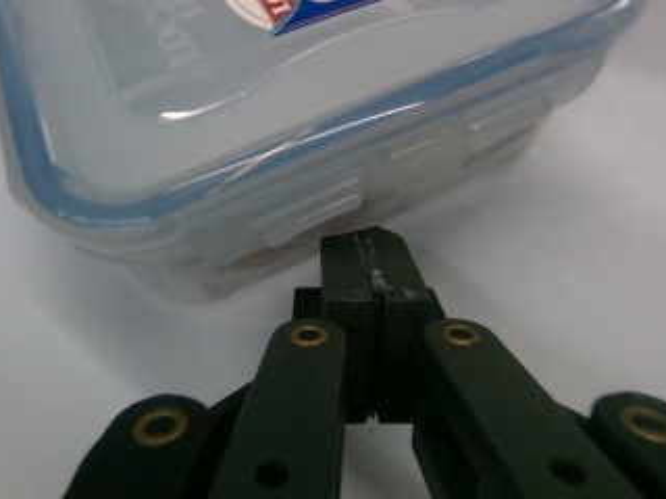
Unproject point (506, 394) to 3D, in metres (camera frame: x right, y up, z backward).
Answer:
(0.023, -0.019, -0.059)

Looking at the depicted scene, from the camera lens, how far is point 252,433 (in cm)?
5.3

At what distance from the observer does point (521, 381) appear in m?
0.061

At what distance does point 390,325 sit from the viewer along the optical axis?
0.255 feet

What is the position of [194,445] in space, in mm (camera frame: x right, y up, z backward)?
(-16, -23, -53)

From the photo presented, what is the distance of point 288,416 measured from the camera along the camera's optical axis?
0.055m

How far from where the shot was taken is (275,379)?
0.062 m

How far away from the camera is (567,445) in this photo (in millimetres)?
51

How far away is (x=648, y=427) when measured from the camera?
0.058 m

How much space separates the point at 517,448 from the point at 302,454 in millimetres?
24

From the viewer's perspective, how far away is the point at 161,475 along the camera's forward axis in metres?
0.049

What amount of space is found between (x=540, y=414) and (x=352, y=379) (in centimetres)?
3.2

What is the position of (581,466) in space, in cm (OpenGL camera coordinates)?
(2.7, -2.3, -4.8)

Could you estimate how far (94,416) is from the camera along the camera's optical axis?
128 millimetres
